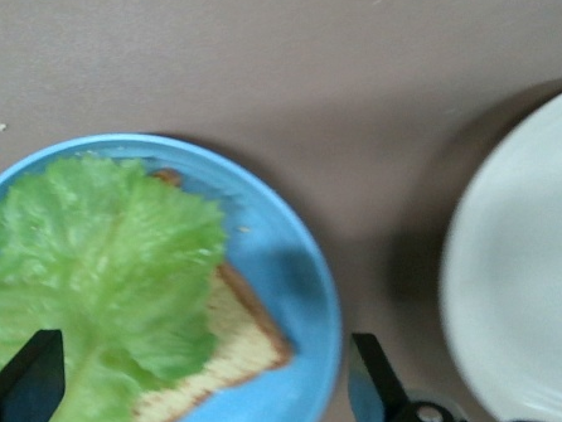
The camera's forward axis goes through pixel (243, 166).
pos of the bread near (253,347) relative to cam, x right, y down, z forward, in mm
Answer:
(5, 90, 244)
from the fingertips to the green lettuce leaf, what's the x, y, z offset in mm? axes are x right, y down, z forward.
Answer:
(-52, -18, 62)
